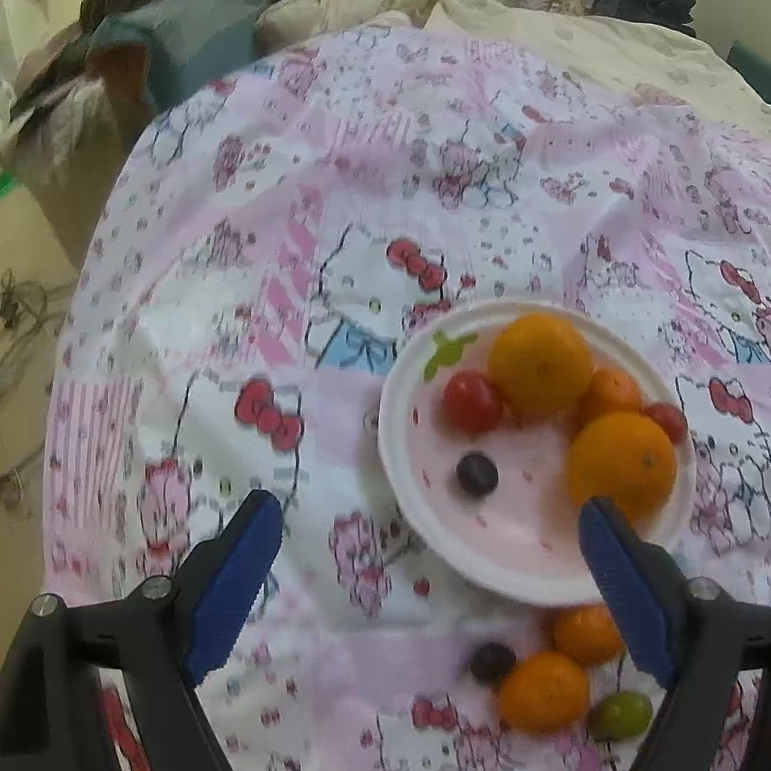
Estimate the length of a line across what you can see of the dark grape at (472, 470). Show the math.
Physical span ≈ 2.5 cm
Endpoints: (460, 459), (493, 491)
Span in pixels = √((493 − 460)² + (491 − 459)²) = 46 px
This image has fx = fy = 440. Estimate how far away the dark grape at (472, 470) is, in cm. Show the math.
Depth = focal length × physical span ÷ span in pixels = 440 × 2.5 ÷ 46 = 23.9 cm
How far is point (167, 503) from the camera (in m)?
0.192
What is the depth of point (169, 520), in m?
0.189
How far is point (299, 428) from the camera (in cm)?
23.1
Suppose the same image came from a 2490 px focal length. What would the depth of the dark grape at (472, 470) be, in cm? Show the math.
Depth = focal length × physical span ÷ span in pixels = 2490 × 2.5 ÷ 46 = 135.3 cm
